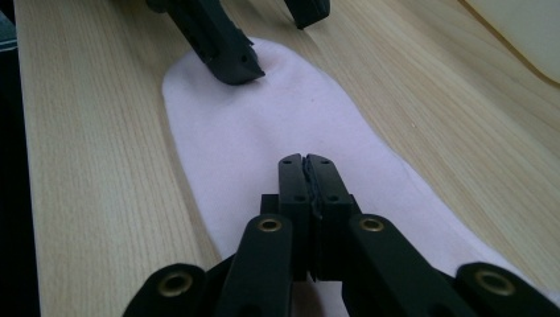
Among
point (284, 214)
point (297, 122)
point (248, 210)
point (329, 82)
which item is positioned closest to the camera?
point (284, 214)

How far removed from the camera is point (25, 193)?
4.31 inches

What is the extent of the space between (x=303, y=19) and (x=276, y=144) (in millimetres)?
90

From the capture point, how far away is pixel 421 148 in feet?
0.428

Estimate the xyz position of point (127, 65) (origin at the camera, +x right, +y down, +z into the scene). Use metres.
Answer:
(-0.077, -0.048, 0.145)

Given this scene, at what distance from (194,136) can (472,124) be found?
0.131 meters

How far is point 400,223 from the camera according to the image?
10.3 centimetres

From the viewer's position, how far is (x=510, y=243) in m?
0.110

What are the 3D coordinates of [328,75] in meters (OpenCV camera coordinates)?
(0.026, -0.043, 0.149)

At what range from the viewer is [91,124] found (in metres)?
0.126

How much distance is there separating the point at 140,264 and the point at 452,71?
0.177m

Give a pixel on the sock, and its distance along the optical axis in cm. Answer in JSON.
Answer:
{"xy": [278, 132], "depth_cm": 11.5}

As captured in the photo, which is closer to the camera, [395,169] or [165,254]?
[165,254]

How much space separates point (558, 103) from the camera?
0.150 meters

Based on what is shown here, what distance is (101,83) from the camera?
138 mm

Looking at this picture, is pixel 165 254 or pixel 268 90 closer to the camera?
pixel 165 254

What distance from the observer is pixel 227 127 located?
115mm

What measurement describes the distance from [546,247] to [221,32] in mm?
152
